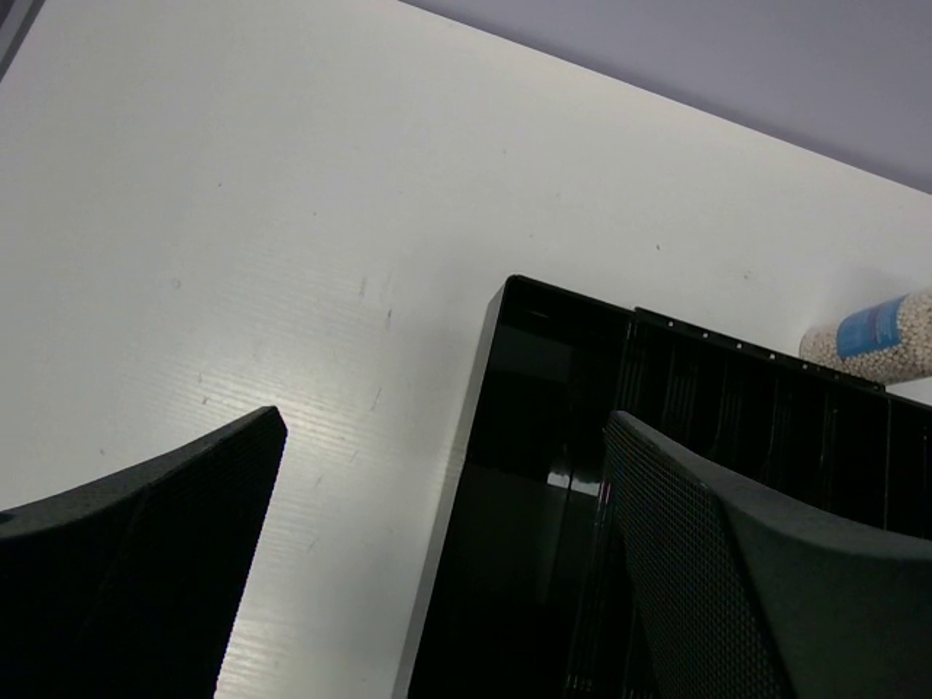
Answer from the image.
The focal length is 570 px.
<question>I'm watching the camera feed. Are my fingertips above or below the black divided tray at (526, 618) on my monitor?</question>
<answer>The fingertips appear above the black divided tray at (526, 618) in the photo.</answer>
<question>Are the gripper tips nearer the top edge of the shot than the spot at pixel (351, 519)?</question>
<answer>Yes.</answer>
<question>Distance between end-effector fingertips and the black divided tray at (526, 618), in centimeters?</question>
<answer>My estimate: 27.2 cm.</answer>
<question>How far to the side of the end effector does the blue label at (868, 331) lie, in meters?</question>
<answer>Roughly 0.292 m to the right.</answer>
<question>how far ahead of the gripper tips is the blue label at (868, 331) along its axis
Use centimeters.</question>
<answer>Looks like 19.0 cm.</answer>
